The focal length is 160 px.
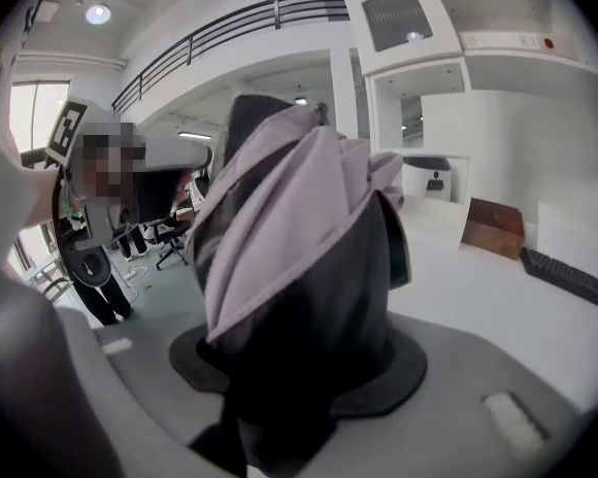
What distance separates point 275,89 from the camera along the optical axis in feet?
6.827

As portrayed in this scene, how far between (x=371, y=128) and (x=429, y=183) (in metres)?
0.796

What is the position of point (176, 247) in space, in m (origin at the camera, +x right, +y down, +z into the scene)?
(-1.519, 0.133, 1.644)

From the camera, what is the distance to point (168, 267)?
1.634m

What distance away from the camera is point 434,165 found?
79.2cm

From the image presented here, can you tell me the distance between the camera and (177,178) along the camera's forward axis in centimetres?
11.9

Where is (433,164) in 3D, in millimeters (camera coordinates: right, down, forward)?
(914, -484, 792)

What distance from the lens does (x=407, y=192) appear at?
926 mm

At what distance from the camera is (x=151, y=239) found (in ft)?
4.494

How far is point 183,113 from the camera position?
2223 millimetres

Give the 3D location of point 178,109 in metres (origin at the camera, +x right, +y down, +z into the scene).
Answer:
(-2.393, -2.534, 2.001)

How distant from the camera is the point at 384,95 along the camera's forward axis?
347 millimetres

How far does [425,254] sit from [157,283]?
2.196 metres

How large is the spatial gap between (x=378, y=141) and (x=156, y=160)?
1.744ft

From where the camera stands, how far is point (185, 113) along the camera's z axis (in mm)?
2245

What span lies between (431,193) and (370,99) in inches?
34.20
